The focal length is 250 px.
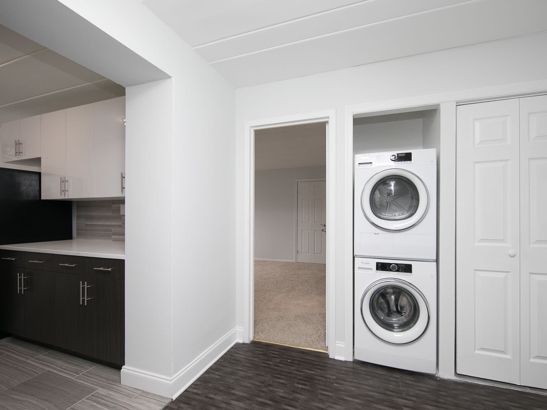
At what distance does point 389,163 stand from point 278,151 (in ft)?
10.9

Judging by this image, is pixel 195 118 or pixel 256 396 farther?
pixel 195 118

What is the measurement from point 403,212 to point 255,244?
5.48 metres

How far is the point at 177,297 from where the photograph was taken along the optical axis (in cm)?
181

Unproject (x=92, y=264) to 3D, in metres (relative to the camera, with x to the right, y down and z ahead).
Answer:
(-1.39, 0.47, 2.12)

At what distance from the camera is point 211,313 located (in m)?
2.15

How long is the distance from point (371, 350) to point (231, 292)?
4.41 ft

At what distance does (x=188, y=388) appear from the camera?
5.98 ft

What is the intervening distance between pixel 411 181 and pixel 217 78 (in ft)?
6.13

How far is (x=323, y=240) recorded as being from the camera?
6.28 meters

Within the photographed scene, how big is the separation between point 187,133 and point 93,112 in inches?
52.0

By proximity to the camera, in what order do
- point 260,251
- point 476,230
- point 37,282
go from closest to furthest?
point 476,230
point 37,282
point 260,251

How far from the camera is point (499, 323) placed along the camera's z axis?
163 cm

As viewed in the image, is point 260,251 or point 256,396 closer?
point 256,396

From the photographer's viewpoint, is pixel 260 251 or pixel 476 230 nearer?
pixel 476 230

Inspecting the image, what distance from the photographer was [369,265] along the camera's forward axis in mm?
2004

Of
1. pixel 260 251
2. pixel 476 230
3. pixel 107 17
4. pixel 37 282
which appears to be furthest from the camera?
pixel 260 251

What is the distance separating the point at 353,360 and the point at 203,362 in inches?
48.4

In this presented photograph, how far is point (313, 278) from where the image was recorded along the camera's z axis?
485 cm

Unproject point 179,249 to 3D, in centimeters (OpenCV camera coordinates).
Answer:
(-64, 32, 184)

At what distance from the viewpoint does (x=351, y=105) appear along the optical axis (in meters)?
2.13

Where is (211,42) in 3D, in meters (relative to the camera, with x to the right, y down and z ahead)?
(-0.43, -1.18, 1.97)

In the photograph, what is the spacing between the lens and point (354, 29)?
173 centimetres
